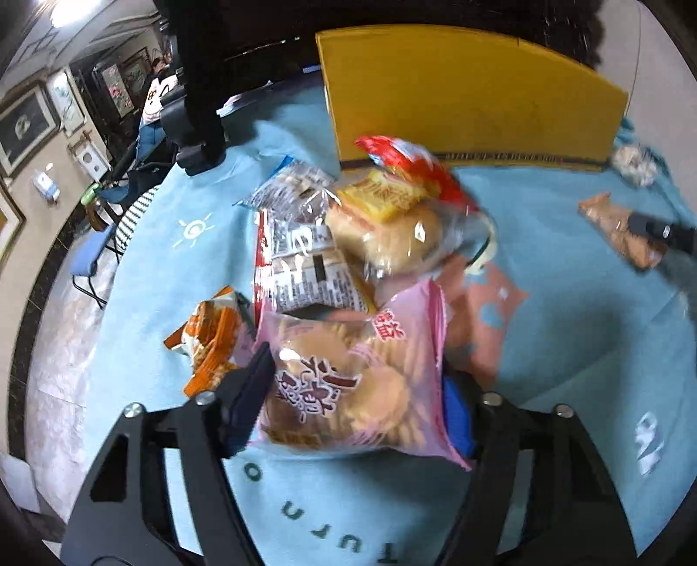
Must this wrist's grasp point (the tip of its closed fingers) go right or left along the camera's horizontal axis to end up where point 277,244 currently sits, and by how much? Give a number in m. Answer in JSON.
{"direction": "left", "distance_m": 0.035}

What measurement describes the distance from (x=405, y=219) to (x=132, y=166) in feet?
6.864

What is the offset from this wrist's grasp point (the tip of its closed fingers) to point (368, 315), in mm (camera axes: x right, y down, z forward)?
(10, -15, 4)

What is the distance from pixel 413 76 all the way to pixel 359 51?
0.134 ft

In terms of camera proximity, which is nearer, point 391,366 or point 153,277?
point 391,366

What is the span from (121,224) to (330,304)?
42.27 inches

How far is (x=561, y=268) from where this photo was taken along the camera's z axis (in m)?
0.142

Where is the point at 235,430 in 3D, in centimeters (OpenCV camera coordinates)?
(-3.4, 4.7, 6.6)

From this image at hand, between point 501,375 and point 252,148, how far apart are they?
31.6 cm

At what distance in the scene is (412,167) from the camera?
0.136m

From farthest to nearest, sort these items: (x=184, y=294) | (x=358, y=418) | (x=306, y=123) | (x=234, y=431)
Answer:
(x=306, y=123)
(x=184, y=294)
(x=358, y=418)
(x=234, y=431)

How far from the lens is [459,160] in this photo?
0.202m

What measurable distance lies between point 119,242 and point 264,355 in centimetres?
98.9

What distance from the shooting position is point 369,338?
10.5cm

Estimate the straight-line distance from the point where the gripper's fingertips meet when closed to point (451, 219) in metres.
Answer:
0.087

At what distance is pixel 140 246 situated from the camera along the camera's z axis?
21.5 cm

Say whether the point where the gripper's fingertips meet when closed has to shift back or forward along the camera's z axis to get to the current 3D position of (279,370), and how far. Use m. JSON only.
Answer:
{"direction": "back", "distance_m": 0.032}

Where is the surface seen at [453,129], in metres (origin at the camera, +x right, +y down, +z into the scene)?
(0.083, -0.116, 0.177)

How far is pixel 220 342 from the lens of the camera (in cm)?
11.5

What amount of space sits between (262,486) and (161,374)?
96mm

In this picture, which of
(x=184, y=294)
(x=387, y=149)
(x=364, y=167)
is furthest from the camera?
(x=364, y=167)

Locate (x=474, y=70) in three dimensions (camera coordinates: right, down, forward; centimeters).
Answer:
(9.0, -14.6, 13.3)

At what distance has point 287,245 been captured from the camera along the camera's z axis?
0.419ft

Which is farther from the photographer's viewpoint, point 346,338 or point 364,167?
point 364,167

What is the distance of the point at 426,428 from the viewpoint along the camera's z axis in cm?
8.3

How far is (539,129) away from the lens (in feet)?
0.548

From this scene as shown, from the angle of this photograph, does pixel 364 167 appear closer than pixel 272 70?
Yes
